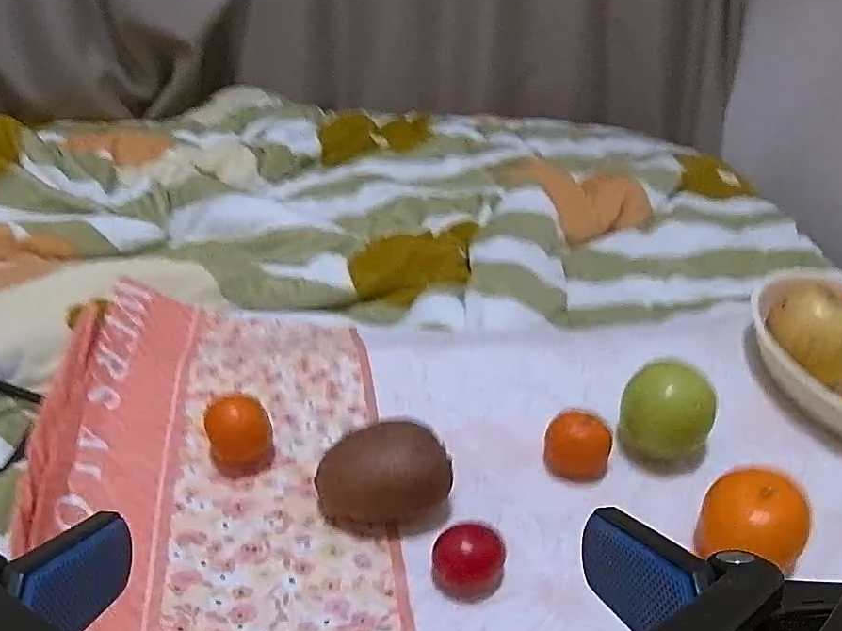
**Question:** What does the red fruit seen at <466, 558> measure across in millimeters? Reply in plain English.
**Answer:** The breadth of the red fruit seen at <466, 558> is about 33 mm.

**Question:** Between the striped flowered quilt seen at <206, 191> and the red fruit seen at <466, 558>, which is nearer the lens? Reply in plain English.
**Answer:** In the comparison between the red fruit seen at <466, 558> and the striped flowered quilt seen at <206, 191>, the closer to the camera is the red fruit.

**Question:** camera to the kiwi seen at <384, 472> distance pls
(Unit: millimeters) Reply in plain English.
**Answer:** The range from the camera to the kiwi seen at <384, 472> is 316 mm.

